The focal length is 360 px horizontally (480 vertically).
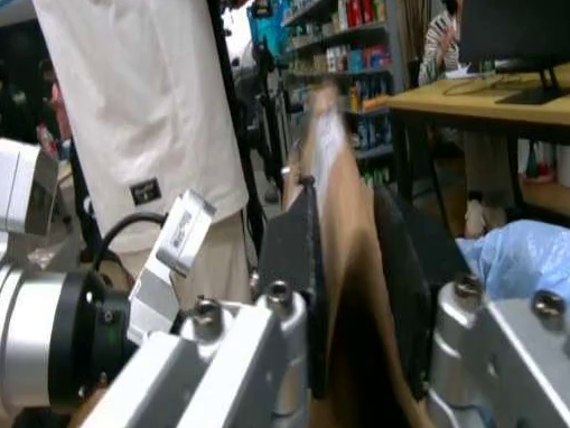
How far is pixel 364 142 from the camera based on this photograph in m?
2.793

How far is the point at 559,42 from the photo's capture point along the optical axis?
0.948 m

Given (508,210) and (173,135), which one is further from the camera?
(508,210)

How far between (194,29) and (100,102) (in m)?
0.155

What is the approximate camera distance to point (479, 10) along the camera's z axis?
3.957ft

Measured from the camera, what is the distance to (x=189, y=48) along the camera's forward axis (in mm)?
523

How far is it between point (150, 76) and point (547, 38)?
1.080 m

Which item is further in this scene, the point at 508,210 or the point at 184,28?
the point at 508,210

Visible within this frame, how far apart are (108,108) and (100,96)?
0.049ft

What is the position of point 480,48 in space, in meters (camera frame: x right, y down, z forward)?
(0.693, -0.438, 1.221)

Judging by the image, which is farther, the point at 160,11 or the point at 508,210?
the point at 508,210

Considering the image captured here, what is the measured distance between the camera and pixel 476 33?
1.235 m

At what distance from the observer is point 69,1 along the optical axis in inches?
19.47

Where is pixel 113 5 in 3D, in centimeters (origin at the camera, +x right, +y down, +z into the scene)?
(-23.0, -21.1, 49.5)

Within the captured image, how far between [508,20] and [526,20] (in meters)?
0.067

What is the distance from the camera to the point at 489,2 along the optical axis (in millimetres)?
1161

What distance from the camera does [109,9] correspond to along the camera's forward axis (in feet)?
1.629
